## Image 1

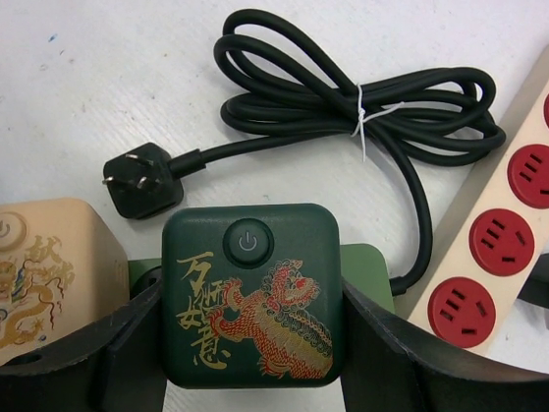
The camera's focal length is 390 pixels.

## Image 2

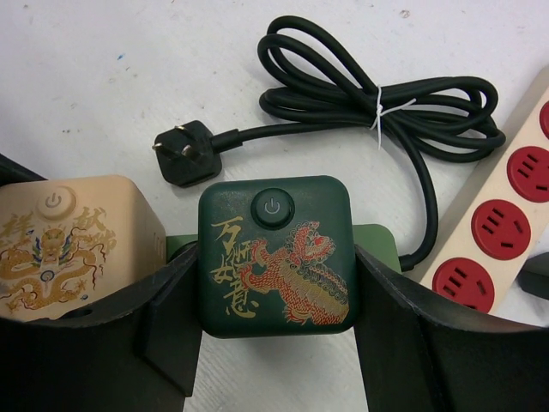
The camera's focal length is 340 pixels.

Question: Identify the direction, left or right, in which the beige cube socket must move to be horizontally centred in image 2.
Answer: Right.

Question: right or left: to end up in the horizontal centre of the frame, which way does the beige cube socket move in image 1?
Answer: Right.

